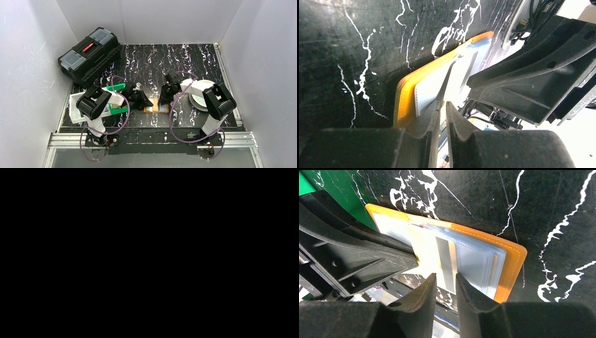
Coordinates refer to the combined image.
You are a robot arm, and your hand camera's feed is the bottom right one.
Q1. Am I, at my fingertips, closer than 12 cm to the orange wallet at pixel (512, 261)?
A1. yep

Q2. How far away from the viewer does the pale gold credit card at pixel (429, 251) sit? Roughly is fine.
A2. It's 15 cm away.

Q3. In the photo, does the pale gold credit card at pixel (429, 251) appear to the left of the hand?
A3. yep

